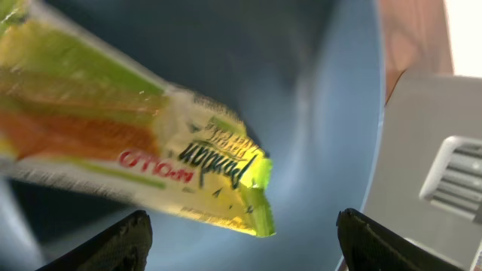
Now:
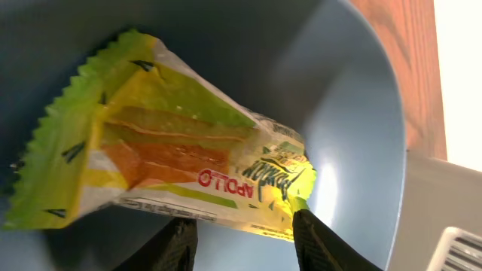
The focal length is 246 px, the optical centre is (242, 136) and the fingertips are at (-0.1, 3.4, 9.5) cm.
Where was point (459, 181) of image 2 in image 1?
[461, 92]
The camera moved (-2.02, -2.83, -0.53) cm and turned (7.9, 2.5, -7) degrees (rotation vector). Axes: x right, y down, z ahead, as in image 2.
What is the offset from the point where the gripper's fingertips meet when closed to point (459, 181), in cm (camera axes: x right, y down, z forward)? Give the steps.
In image 1: (461, 92)
Lens distortion: small
Corrected for the turn = (461, 92) rotated by (-7.9, -2.5, 7) degrees = (442, 152)
Shift in y = 152 - 181 = -29 px
Pixels from centre = 152 - 136 = 16 px
Depth = (focal length * move down - pixels from centre * move ahead) / shift = (246 * (-2.83) - 16 * (-0.53)) / (-29) = (-696.18 - (-8.48)) / (-29) = -687.7 / (-29) = 23.7 cm
Right of the camera ≈ 21.2 cm
Down from the camera ≈ 4.5 cm
Offset = (right, down, depth) - fingertips = (21.2, 4.5, 23.7) - (-0.1, 3.4, 9.5) = (21.3, 1.1, 14.2) cm
Between the fingers? no
